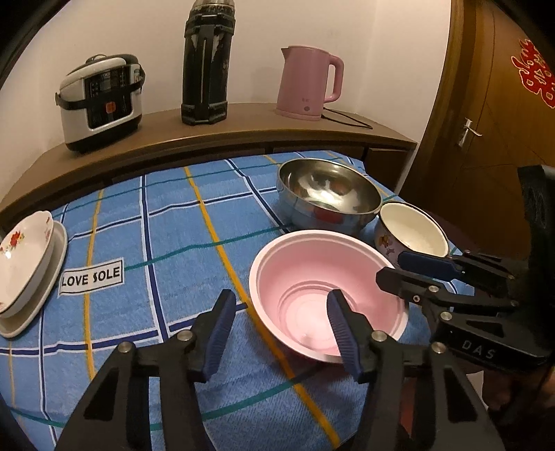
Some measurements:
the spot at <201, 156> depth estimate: 382 mm
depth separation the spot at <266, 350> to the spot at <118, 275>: 23 mm
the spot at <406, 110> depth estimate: 707 mm
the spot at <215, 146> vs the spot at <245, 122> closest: The spot at <215, 146>
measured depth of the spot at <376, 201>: 241 mm
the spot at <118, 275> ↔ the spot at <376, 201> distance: 305 mm
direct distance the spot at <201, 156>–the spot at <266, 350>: 371 mm
